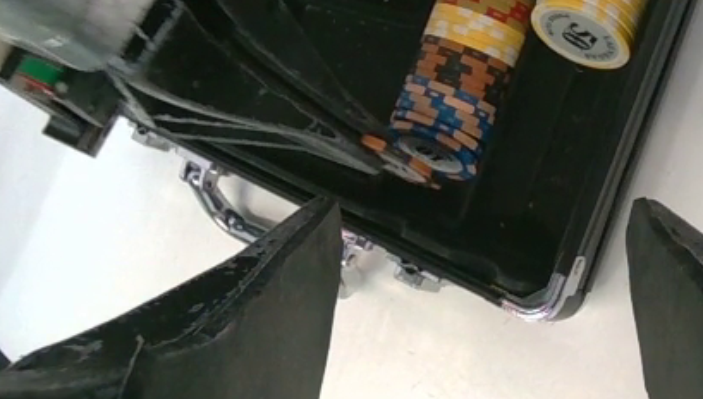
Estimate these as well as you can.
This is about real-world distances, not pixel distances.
> How far is pixel (599, 83) located from pixel (18, 107)?
Straight line: 41.7 cm.
> How far is pixel (179, 131) located from pixel (641, 88)?
Straight line: 16.1 cm.
> How far is pixel (267, 136) located from pixel (550, 379)?
Straight line: 13.9 cm.
> So how far away from us is pixel (267, 136) in this picture?
Estimated at 27.1 cm.
> Pixel (599, 83) nearer to the lens than pixel (143, 349)? Return a boolean.
False
